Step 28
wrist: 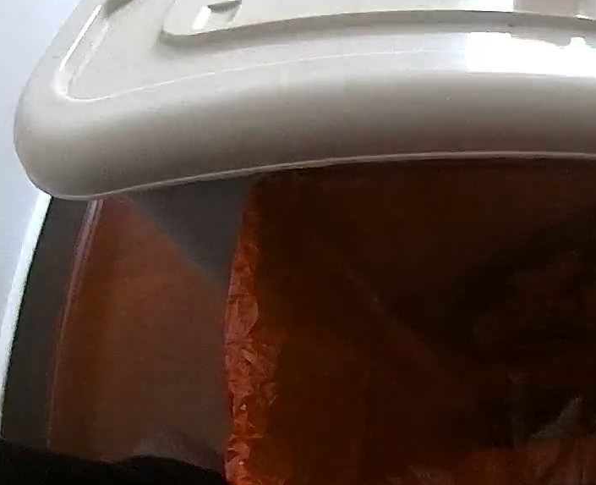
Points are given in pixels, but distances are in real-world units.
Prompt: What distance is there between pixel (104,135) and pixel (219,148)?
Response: 5.1 cm

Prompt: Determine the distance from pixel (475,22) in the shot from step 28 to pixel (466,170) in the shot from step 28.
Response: 6.7 cm

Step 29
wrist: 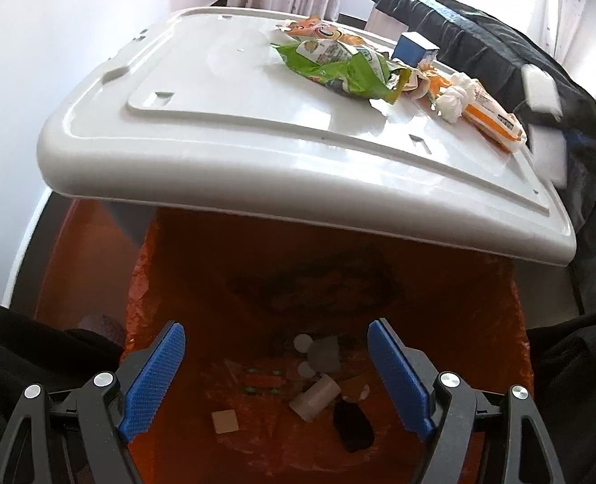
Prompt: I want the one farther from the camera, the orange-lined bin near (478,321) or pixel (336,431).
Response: pixel (336,431)

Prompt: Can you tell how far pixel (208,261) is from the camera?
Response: 23.3 cm

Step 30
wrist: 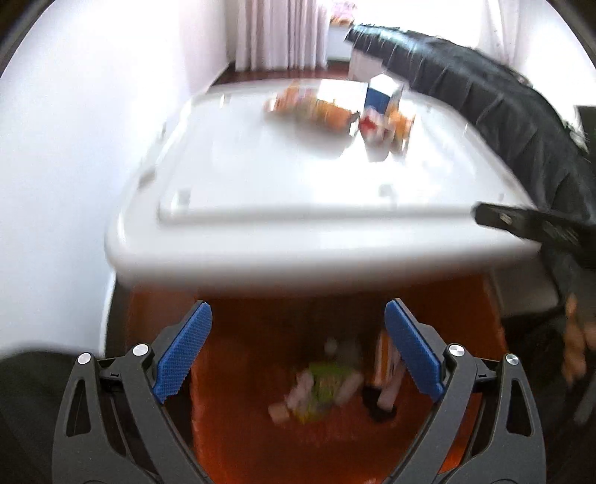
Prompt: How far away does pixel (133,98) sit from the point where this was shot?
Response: 46.6 cm

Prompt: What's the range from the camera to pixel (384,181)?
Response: 25.4 cm

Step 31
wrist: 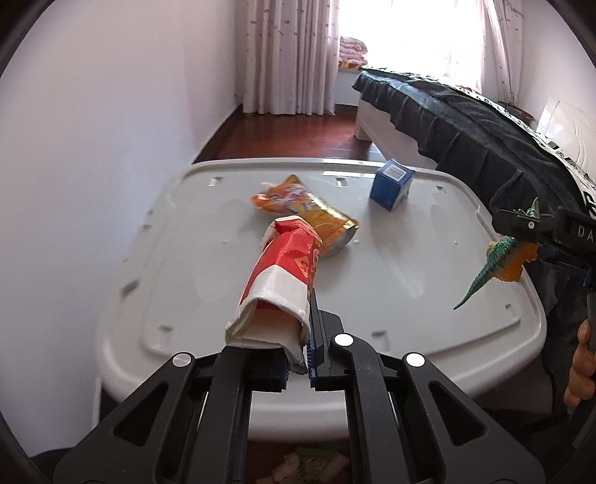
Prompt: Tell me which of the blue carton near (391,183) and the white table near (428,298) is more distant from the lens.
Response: the blue carton

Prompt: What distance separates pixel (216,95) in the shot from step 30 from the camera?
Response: 40.1 cm

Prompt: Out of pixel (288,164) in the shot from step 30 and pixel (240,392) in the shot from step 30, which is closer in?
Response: pixel (288,164) in the shot from step 30

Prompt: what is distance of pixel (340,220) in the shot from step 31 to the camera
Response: 28.1 cm

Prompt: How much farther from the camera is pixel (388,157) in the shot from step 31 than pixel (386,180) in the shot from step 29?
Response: 84.9 cm

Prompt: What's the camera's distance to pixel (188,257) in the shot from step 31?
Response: 27.4 cm

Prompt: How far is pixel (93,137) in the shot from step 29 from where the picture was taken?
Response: 14.0 cm

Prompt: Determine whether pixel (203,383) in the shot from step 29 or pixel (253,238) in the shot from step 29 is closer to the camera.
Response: pixel (253,238) in the shot from step 29

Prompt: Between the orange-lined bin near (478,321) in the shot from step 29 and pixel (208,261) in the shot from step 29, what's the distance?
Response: 30.8 cm

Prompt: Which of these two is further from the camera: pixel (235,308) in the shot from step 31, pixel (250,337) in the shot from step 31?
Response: pixel (235,308) in the shot from step 31

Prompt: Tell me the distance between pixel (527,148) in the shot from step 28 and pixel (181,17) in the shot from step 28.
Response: 17.9 cm

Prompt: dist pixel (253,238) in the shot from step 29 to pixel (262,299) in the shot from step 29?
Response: 12.6 cm

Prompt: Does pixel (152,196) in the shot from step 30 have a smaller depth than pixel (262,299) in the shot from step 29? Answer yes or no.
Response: yes

